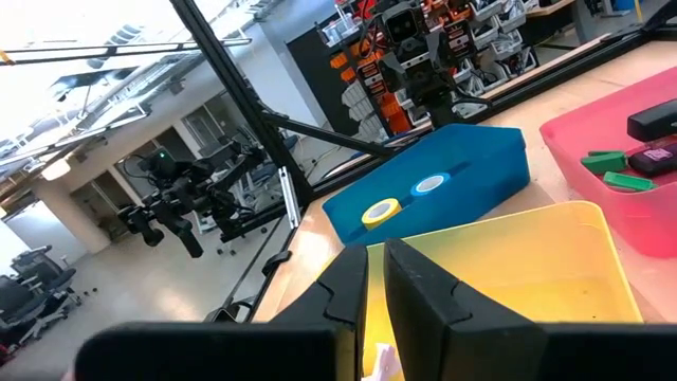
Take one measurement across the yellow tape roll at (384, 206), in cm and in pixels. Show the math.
Physical size ≈ 6.1 cm
Edges: (363, 223), (397, 200)
Size in the image = sqrt((397 - 363)^2 + (223 - 200)^2) = 41 px
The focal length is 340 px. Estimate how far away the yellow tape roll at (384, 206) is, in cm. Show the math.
Distance from the camera = focal length * physical size / size in the image = 340 * 6.1 / 41 = 50.6 cm
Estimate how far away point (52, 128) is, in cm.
393.7
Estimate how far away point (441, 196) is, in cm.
40.5
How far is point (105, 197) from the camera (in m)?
4.272
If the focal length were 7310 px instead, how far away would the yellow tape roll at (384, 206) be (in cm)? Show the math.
Distance from the camera = focal length * physical size / size in the image = 7310 * 6.1 / 41 = 1087.6 cm
